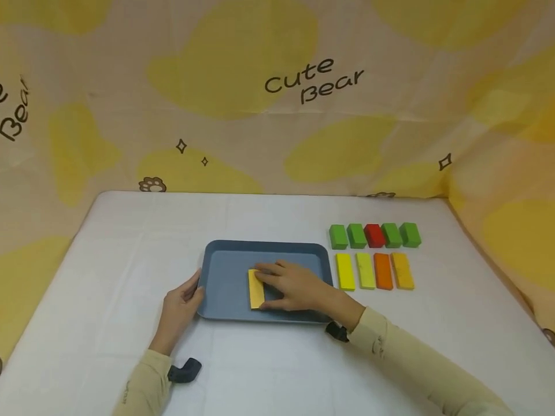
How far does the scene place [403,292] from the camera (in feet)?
1.97

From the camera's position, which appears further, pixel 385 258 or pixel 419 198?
pixel 419 198

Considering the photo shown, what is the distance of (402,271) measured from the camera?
0.64 meters

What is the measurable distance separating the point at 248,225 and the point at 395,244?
0.36 meters

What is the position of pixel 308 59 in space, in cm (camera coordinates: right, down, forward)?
(5.5, -29.2, 49.2)

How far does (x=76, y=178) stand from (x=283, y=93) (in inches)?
19.58

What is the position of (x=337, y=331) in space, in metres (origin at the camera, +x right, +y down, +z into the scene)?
(0.104, 0.243, 0.499)

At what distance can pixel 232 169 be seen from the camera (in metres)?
0.70

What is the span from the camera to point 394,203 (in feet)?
2.61

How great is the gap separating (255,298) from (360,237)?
0.30 metres

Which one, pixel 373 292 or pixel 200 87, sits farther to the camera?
pixel 373 292

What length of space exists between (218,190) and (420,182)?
0.52m

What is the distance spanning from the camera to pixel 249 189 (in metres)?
0.76

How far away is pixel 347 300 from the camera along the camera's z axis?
0.48 meters

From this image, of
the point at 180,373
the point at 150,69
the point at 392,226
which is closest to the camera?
the point at 180,373

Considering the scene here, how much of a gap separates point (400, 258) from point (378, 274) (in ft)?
0.23

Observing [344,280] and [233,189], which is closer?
[344,280]

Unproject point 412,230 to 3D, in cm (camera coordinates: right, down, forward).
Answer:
(32.1, 5.9, 69.7)

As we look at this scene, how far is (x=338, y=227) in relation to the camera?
0.69 m

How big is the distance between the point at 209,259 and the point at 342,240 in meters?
0.31

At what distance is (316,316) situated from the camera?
0.55 meters

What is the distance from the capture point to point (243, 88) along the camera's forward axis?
52.1 cm

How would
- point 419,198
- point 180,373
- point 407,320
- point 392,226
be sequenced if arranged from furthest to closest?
point 419,198 → point 392,226 → point 407,320 → point 180,373
